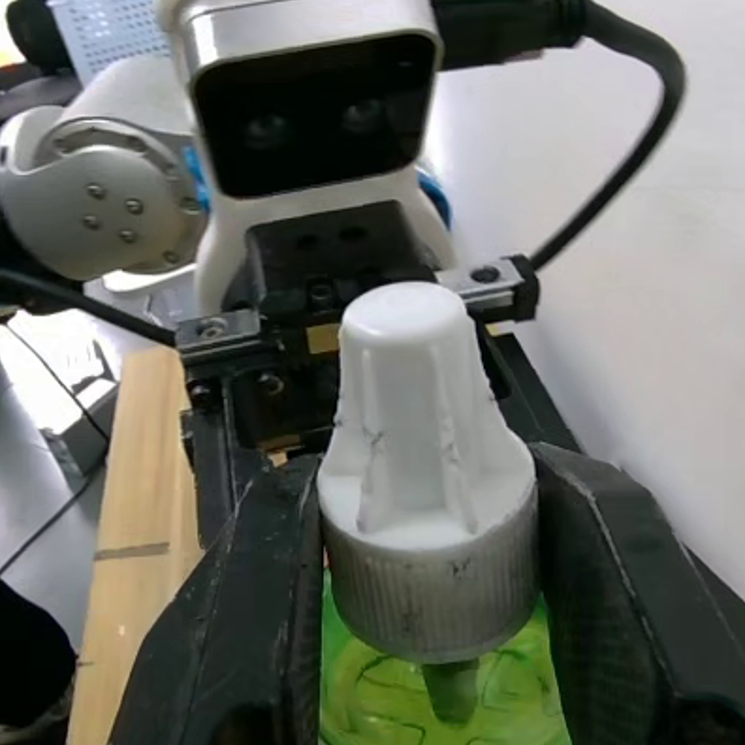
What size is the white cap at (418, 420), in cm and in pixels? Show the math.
Actual size ≈ 4.6 cm
Opposite edges: (401, 283), (449, 665)
Size in the image = √((449 − 401)² + (665 − 283)²) = 385 px
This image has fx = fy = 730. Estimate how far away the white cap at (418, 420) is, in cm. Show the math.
Distance from the camera = focal length × actual size / size in the image = 730 × 4.6 / 385 = 8.7 cm
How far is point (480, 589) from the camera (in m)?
0.08
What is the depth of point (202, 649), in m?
0.06
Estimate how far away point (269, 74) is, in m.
0.12
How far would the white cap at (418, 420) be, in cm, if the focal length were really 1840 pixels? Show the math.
Distance from the camera = focal length × actual size / size in the image = 1840 × 4.6 / 385 = 22.0 cm
